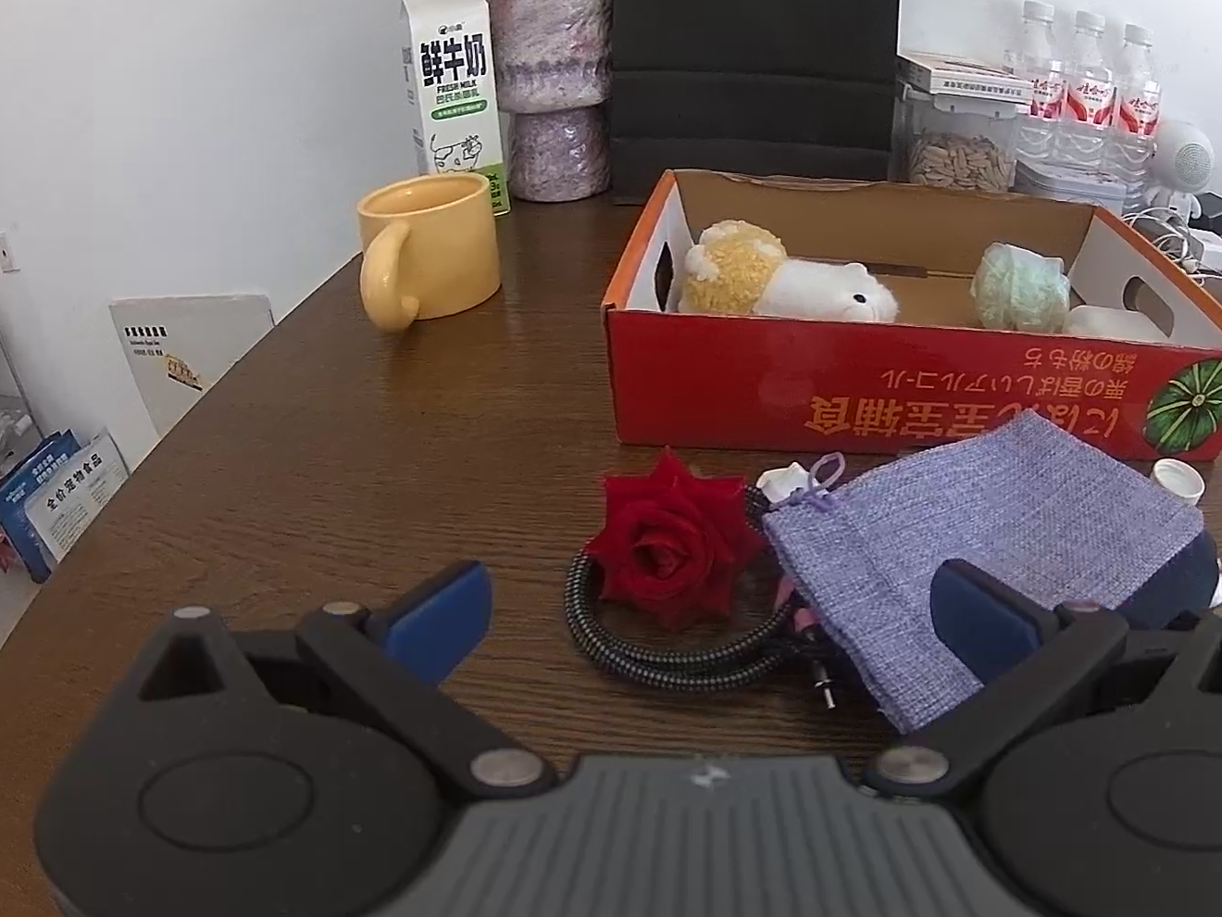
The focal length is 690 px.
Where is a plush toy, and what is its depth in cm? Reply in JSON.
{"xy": [739, 271], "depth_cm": 36.3}
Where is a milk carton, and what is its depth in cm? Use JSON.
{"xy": [445, 63], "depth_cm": 51.4}
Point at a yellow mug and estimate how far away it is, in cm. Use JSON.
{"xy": [430, 243], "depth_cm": 40.4}
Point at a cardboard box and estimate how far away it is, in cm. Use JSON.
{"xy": [918, 381], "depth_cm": 28.8}
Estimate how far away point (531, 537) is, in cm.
27.1
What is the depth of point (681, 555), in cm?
21.7
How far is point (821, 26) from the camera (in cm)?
53.4
